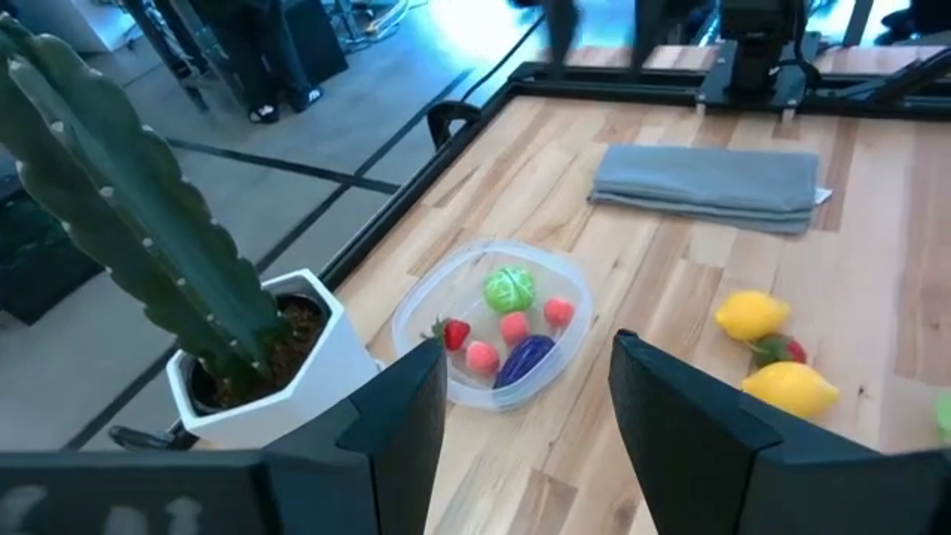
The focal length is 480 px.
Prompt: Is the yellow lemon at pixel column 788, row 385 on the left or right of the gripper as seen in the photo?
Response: Right

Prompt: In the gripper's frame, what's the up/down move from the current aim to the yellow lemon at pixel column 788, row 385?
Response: Down: 14.2 cm

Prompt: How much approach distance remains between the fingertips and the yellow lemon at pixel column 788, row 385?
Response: 20.6 cm

